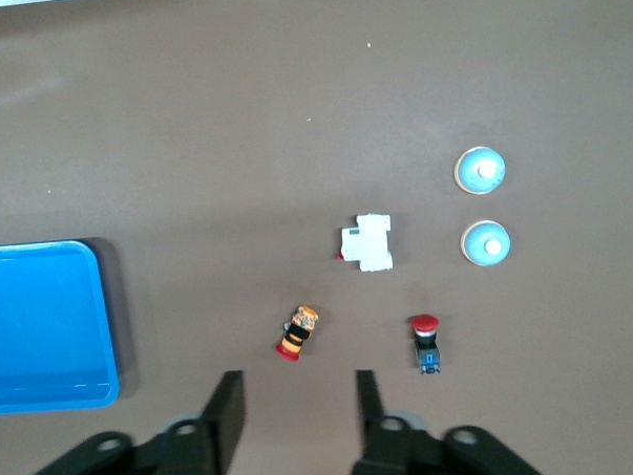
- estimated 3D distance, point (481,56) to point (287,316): 45.6 centimeters
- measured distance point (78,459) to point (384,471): 7.6 centimeters
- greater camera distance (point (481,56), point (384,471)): Point (481,56)
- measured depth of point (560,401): 59.9 centimeters
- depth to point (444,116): 55.5 centimeters
